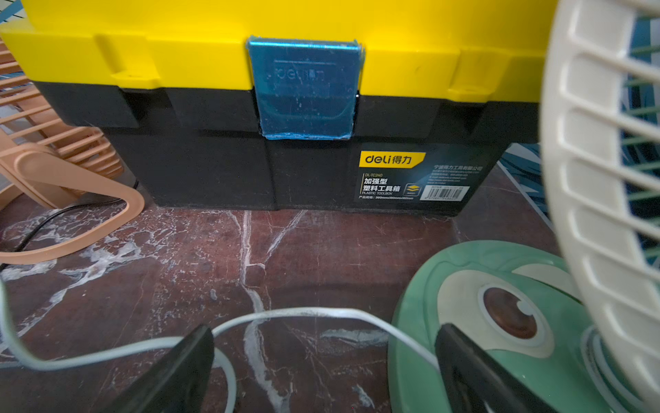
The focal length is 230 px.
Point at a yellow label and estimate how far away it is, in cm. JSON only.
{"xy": [372, 158], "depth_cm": 19.5}
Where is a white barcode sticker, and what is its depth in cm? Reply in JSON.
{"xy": [436, 192], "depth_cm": 22.4}
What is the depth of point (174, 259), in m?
0.214
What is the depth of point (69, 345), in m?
0.167
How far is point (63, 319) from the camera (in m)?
0.178
